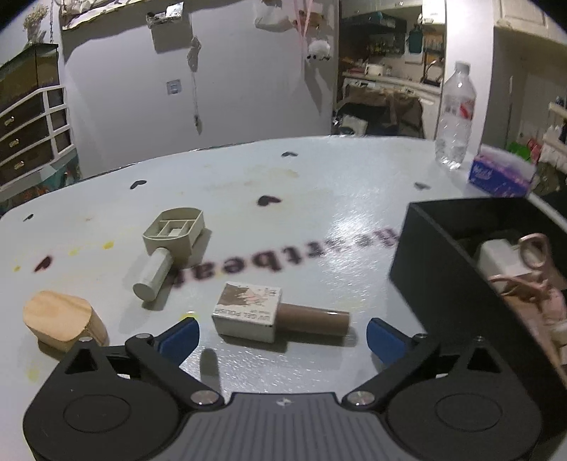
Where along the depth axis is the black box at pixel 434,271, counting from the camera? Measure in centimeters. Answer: 14.7 centimeters.
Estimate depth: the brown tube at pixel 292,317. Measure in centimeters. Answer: 15.8 centimeters.
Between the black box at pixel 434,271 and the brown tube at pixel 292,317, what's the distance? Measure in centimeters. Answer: 9.4 centimeters.
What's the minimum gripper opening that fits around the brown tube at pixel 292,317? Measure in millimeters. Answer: 16 millimeters.
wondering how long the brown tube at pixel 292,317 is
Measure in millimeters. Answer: 45 millimeters.
